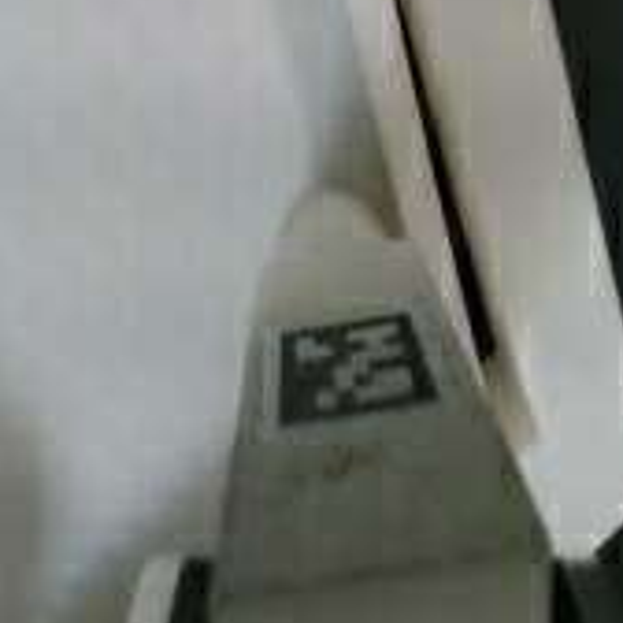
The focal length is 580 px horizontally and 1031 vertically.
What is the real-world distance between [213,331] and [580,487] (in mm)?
84

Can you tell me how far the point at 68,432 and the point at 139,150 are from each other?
44 mm

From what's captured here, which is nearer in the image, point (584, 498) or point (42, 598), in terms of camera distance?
point (584, 498)

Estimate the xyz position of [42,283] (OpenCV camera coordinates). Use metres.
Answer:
(-0.063, -0.004, 0.139)

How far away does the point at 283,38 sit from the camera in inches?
5.11

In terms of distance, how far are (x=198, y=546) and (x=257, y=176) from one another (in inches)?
2.05

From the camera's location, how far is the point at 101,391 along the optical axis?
144 mm

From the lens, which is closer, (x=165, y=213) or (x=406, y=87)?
(x=406, y=87)

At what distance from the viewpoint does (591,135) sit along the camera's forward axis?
137 mm

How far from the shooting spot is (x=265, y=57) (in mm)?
130

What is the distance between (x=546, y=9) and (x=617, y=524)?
0.065 m

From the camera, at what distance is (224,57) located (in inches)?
5.14

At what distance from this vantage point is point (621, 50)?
0.440ft

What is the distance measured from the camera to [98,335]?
0.465 feet

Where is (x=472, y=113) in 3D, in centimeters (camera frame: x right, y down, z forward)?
(3.1, -2.1, 11.0)

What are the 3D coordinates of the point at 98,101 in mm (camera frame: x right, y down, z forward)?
(-48, -26, 132)

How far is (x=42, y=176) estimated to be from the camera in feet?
0.443

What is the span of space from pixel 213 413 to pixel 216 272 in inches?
0.75

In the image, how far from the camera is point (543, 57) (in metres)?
0.108

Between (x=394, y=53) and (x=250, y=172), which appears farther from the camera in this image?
(x=250, y=172)
